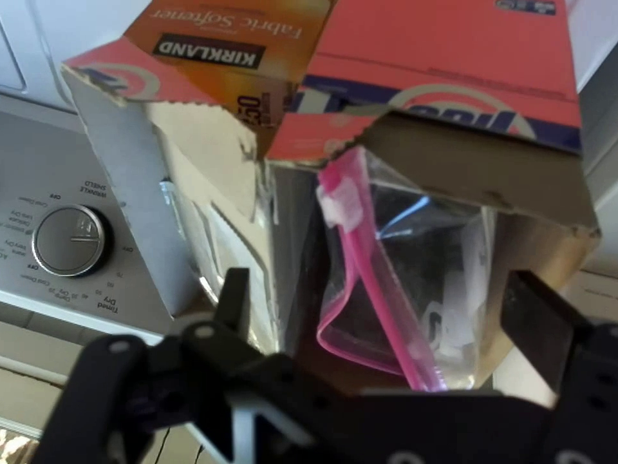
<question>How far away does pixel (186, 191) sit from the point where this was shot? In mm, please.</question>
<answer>Depth: 251mm.</answer>
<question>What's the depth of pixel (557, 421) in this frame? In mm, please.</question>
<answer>Pixel (557, 421) sits about 79mm away.</answer>
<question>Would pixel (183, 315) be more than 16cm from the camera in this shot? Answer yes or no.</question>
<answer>Yes.</answer>
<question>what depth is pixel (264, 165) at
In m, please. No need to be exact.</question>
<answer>Around 0.16m.</answer>
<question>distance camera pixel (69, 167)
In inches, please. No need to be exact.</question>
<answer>The depth is 18in.</answer>
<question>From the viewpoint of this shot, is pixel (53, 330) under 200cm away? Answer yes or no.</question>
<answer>Yes.</answer>
